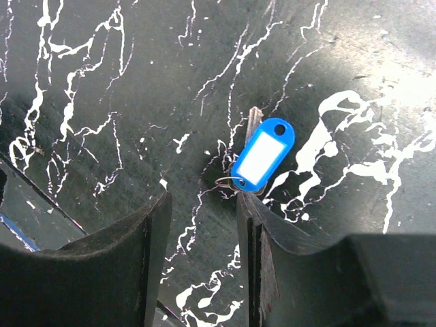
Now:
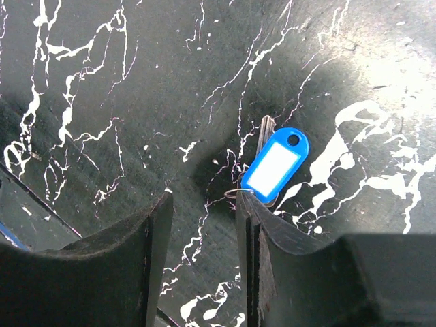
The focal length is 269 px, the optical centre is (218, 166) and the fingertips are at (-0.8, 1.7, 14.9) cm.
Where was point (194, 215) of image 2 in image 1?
[188, 205]
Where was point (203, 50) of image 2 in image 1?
[194, 45]
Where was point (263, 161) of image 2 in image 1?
[251, 150]
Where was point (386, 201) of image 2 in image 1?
[369, 188]
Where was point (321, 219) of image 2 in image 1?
[308, 206]
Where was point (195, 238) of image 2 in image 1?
[189, 228]
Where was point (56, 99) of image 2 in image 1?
[58, 96]
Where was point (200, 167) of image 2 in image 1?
[193, 158]
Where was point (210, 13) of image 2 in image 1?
[200, 11]
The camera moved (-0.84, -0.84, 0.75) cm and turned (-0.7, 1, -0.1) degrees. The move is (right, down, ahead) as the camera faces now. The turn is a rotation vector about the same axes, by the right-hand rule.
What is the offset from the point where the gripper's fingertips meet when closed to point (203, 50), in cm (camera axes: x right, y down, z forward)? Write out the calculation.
Match in image 1: (194, 45)
Lens distortion: small
Without the rotation = (194, 45) rotated by (0.7, -1, 0.1) degrees = (189, 41)
Shift in x = 189 - 203 = -14 px
Pixels from centre = 189 - 218 = -29 px
Depth = (focal length * move right - pixels from centre * move ahead) / shift = (269 * (-0.84) - (-29) * 0.75) / (-14) = (-225.96 - (-21.75)) / (-14) = -204.21 / (-14) = 14.6 cm
Right of the camera = (x - centre x) * depth / focal length = (203 - 218) * 14.6 / 269 = -0.8 cm
Down from the camera = (y - centre y) * depth / focal length = (50 - 166) * 14.6 / 269 = -6.3 cm
From the fingertips = (right, down, depth) - fingertips = (-0.8, -6.3, 14.6) - (-0.8, 1.7, 14.9) = (0.0, -8.0, -0.3) cm
If I closed now, would that point be between the fingertips? no
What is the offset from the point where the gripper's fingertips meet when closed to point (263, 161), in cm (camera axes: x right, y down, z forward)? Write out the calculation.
Match in image 1: (251, 150)
Lens distortion: small
Without the rotation = (251, 150) rotated by (0.7, -1, 0.1) degrees = (246, 147)
Shift in x = 246 - 263 = -17 px
Pixels from centre = 246 - 218 = 28 px
Depth = (focal length * move right - pixels from centre * move ahead) / shift = (269 * (-0.84) - 28 * 0.75) / (-17) = (-225.96 - 21) / (-17) = -246.96 / (-17) = 14.5 cm
Right of the camera = (x - centre x) * depth / focal length = (263 - 218) * 14.5 / 269 = 2.4 cm
Down from the camera = (y - centre y) * depth / focal length = (161 - 166) * 14.5 / 269 = -0.3 cm
From the fingertips = (right, down, depth) - fingertips = (2.4, -0.3, 14.5) - (-0.8, 1.7, 14.9) = (3.2, -2.0, -0.4) cm
If I closed now, would that point be between the fingertips? maybe
